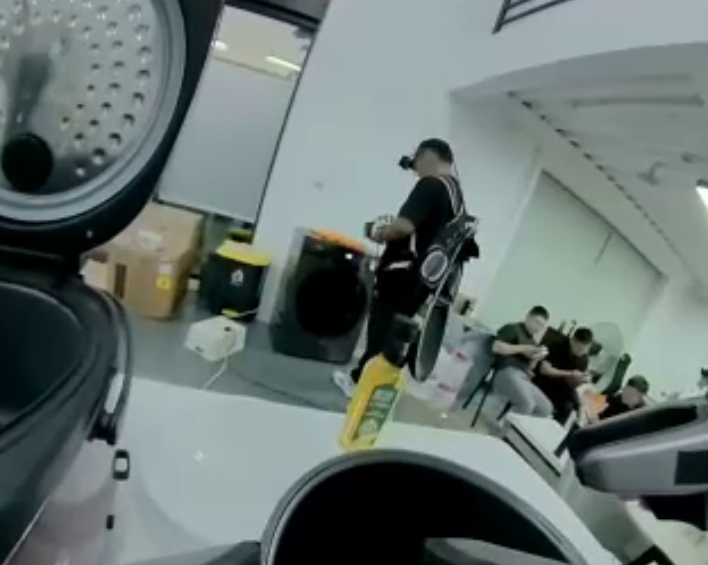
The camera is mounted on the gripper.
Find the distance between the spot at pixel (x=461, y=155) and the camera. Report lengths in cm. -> 310.2 centimeters
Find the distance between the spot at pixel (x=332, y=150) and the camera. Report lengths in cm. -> 282.7 centimeters
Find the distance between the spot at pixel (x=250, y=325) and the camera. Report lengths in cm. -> 259.4 centimeters
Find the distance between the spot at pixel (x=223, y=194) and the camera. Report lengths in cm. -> 292.7 centimeters
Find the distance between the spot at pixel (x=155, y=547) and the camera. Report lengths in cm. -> 20.0 centimeters
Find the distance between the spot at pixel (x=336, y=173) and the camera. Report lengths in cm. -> 287.4 centimeters
